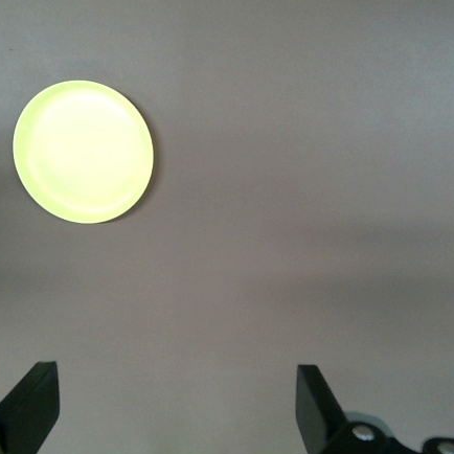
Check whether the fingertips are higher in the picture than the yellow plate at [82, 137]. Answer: no
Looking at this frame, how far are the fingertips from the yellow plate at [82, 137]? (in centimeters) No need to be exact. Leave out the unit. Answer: 44
